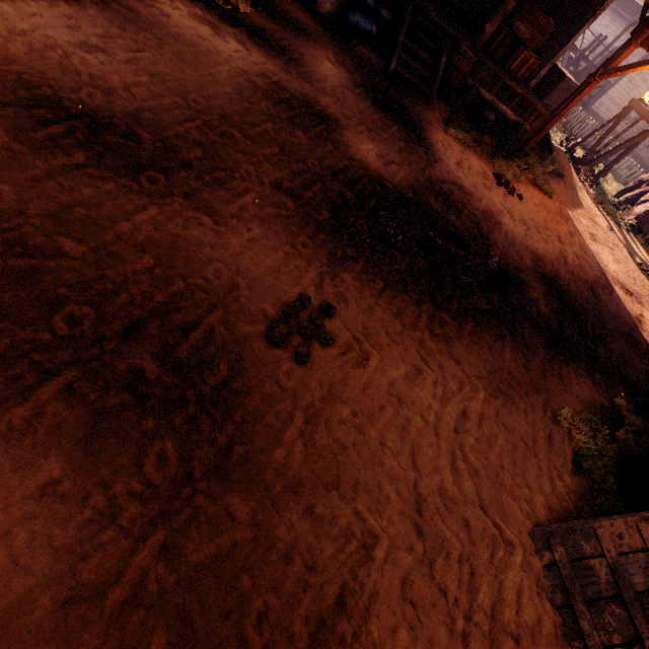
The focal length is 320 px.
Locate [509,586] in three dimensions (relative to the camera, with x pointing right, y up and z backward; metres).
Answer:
(1.43, -2.02, -2.50)

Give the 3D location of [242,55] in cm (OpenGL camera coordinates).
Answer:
(-112, 368, -444)

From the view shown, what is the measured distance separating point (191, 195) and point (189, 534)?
254 cm

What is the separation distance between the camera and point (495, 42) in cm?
845

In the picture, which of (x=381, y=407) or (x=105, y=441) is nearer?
(x=105, y=441)

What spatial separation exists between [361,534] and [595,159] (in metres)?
17.9

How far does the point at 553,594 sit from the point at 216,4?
316 inches

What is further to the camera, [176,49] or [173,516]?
[176,49]

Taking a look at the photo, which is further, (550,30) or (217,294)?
(550,30)

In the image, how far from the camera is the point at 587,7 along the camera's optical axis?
341 inches

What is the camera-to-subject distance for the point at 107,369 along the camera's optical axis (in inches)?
75.3

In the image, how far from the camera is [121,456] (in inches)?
68.9

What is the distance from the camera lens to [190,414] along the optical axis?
2004 mm

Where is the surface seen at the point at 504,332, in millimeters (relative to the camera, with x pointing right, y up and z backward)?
(2407, -102, -4340)

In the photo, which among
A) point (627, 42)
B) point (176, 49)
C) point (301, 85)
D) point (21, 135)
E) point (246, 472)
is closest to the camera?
point (246, 472)

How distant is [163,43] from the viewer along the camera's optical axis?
3.69m

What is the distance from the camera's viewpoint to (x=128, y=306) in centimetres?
213

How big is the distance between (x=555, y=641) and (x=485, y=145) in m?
9.42

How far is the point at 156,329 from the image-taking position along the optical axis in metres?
2.15

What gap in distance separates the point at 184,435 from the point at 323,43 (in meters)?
7.41

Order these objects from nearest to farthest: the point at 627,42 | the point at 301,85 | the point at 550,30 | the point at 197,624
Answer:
1. the point at 197,624
2. the point at 301,85
3. the point at 627,42
4. the point at 550,30

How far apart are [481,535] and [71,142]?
176 inches

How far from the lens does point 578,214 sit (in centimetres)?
980
